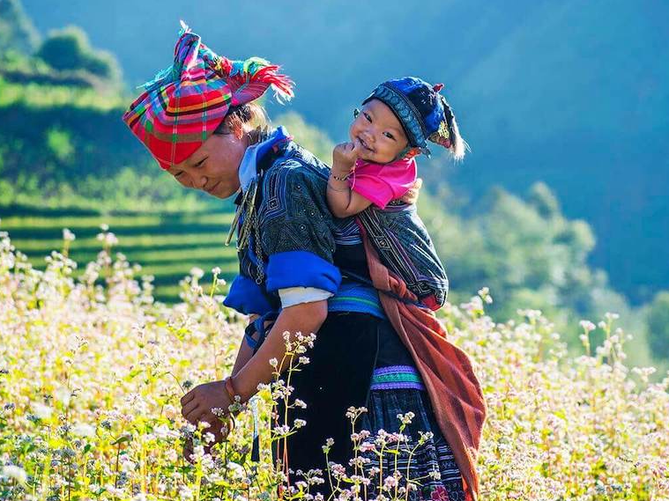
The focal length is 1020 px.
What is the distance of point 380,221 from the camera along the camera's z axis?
10.3 feet

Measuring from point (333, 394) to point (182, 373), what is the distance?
1735 millimetres

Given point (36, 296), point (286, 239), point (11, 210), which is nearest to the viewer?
point (286, 239)

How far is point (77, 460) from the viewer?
3.35 m

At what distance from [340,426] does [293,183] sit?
757mm

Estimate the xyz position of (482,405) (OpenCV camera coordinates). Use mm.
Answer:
(472, 494, 3246)

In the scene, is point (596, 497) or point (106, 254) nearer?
point (596, 497)

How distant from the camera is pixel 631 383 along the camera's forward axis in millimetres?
5310

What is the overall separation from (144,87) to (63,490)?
53.3 inches

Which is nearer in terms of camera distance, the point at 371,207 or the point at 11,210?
the point at 371,207

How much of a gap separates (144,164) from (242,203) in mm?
39554

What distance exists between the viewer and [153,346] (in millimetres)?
3837

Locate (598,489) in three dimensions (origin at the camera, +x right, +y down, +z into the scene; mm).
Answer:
(869, 788, 3350)

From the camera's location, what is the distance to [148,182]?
40.8 metres

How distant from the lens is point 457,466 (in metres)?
3.16

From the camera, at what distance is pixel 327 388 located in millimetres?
3134

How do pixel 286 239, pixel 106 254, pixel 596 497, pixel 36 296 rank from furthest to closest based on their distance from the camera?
1. pixel 106 254
2. pixel 36 296
3. pixel 596 497
4. pixel 286 239

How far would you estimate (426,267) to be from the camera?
322 cm

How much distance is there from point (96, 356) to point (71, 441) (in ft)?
4.53

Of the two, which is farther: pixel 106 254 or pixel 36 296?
pixel 106 254

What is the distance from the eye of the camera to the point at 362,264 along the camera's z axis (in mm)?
3184

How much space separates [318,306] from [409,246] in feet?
1.21

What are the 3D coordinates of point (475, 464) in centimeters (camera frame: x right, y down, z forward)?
(44, 66, 316)
